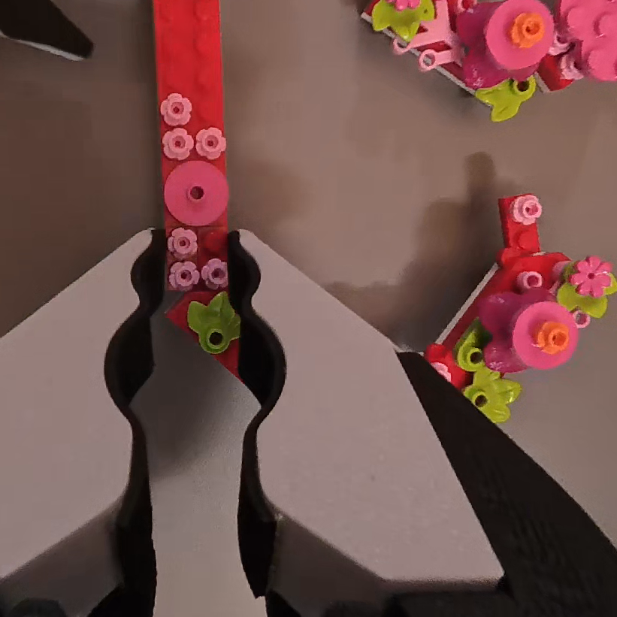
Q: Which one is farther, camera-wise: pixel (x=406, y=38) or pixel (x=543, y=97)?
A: pixel (x=543, y=97)
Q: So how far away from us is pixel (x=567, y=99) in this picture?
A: approx. 18.5 cm
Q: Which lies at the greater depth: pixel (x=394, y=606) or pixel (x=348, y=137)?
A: pixel (x=348, y=137)
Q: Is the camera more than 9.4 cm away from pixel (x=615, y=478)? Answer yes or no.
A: yes
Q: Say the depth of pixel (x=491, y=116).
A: approx. 18.2 cm
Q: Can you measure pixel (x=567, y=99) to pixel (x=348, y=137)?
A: approx. 6.2 cm
